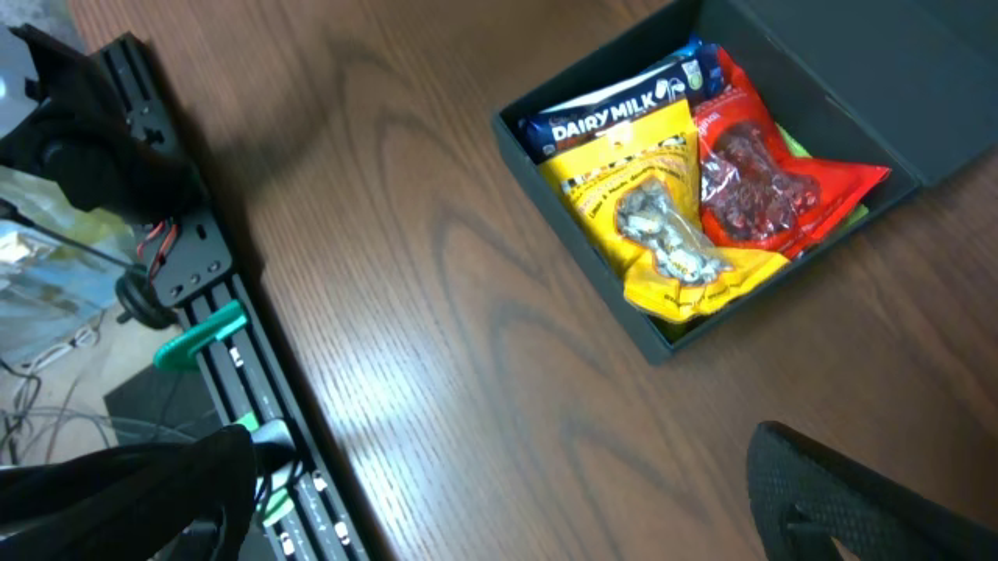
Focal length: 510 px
Hooking the red snack bag @ (x=777, y=197) and towing it leftward across the picture would take it which way, away from the centre or toward the centre?

Toward the centre.

Going from the top of the image toward the bottom, which do you get to later: the blue MILK packet @ (x=683, y=77) or the yellow packet @ (x=626, y=178)?

The yellow packet.

